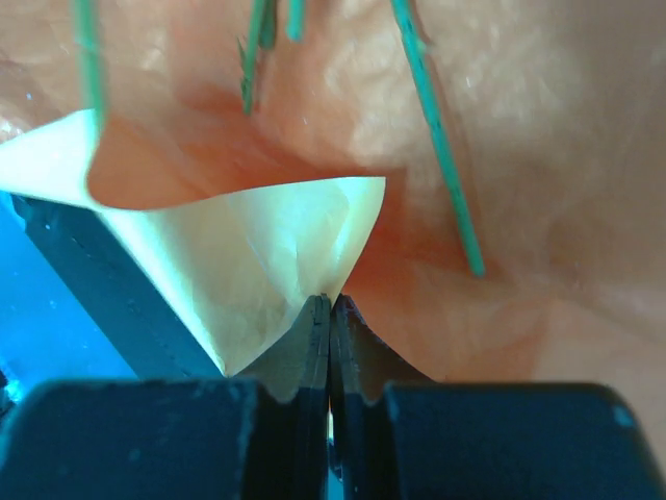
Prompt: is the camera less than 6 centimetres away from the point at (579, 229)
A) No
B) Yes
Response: A

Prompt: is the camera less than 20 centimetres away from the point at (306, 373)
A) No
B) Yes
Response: B

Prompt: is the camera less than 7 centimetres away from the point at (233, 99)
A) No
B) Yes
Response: A

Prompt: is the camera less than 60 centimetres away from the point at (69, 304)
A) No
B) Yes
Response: B

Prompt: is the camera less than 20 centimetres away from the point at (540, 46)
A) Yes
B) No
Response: A

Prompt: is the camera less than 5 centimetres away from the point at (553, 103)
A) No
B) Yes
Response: A

